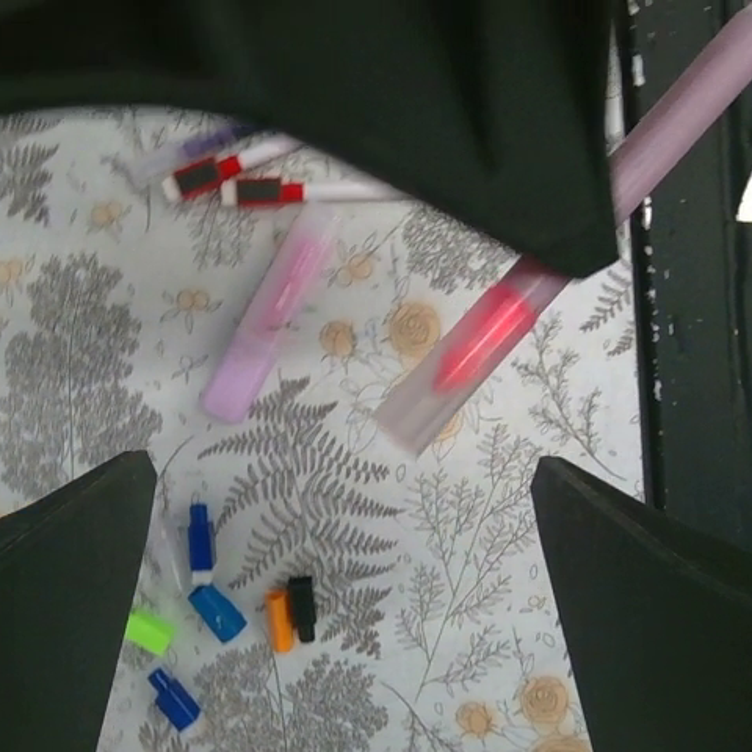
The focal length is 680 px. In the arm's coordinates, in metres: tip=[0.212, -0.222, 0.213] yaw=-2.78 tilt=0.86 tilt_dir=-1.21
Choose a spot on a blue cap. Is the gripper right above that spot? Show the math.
Blue cap: at (212, 603)
Going straight down, the gripper lands at: (352, 413)
Gap right in the image ≈ -0.074 m
Gap up in the image ≈ -0.098 m
Image right, in the arm's axes = (cos(yaw), sin(yaw)) = (cos(-2.78), sin(-2.78)) = (-0.935, -0.354)
Image up, in the arm's axes = (-sin(yaw), cos(yaw)) = (0.354, -0.935)
Move = gap right × image right + gap up × image up = -0.074 × (-0.935, -0.354) + (-0.098) × (0.354, -0.935) = (0.034, 0.118) m
Goal = tip + move = (0.212, -0.222) + (0.034, 0.118) = (0.246, -0.104) m
Length of the move = √(0.034² + 0.118²) = 0.123 m
Lined up (within 0.02 m)? 0.123 ≥ 0.02, so no
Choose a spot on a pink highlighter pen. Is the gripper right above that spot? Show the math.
Pink highlighter pen: at (243, 368)
Going straight down, the gripper lands at: (352, 413)
Gap right in the image ≈ -0.053 m
Gap up in the image ≈ 0.023 m
Image right, in the arm's axes = (cos(yaw), sin(yaw)) = (cos(-2.78), sin(-2.78)) = (-0.935, -0.354)
Image up, in the arm's axes = (-sin(yaw), cos(yaw)) = (0.354, -0.935)
Move = gap right × image right + gap up × image up = -0.053 × (-0.935, -0.354) + 0.023 × (0.354, -0.935) = (0.058, -0.003) m
Goal = tip + move = (0.212, -0.222) + (0.058, -0.003) = (0.270, -0.225) m
Length of the move = √(0.058² + (-0.003)²) = 0.058 m
Lined up (within 0.02 m)? 0.058 ≥ 0.02, so no
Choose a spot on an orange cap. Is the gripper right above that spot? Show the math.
Orange cap: at (276, 599)
Going straight down, the gripper lands at: (352, 413)
Gap right in the image ≈ -0.040 m
Gap up in the image ≈ -0.097 m
Image right, in the arm's axes = (cos(yaw), sin(yaw)) = (cos(-2.78), sin(-2.78)) = (-0.935, -0.354)
Image up, in the arm's axes = (-sin(yaw), cos(yaw)) = (0.354, -0.935)
Move = gap right × image right + gap up × image up = -0.040 × (-0.935, -0.354) + (-0.097) × (0.354, -0.935) = (0.003, 0.105) m
Goal = tip + move = (0.212, -0.222) + (0.003, 0.105) = (0.215, -0.117) m
Length of the move = √(0.003² + 0.105²) = 0.105 m
Lined up (within 0.02 m)? 0.105 ≥ 0.02, so no
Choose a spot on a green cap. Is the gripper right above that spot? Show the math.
Green cap: at (151, 630)
Going straight down, the gripper lands at: (352, 413)
Gap right in the image ≈ -0.106 m
Gap up in the image ≈ -0.113 m
Image right, in the arm's axes = (cos(yaw), sin(yaw)) = (cos(-2.78), sin(-2.78)) = (-0.935, -0.354)
Image up, in the arm's axes = (-sin(yaw), cos(yaw)) = (0.354, -0.935)
Move = gap right × image right + gap up × image up = -0.106 × (-0.935, -0.354) + (-0.113) × (0.354, -0.935) = (0.059, 0.143) m
Goal = tip + move = (0.212, -0.222) + (0.059, 0.143) = (0.271, -0.079) m
Length of the move = √(0.059² + 0.143²) = 0.155 m
Lined up (within 0.02 m)? 0.155 ≥ 0.02, so no
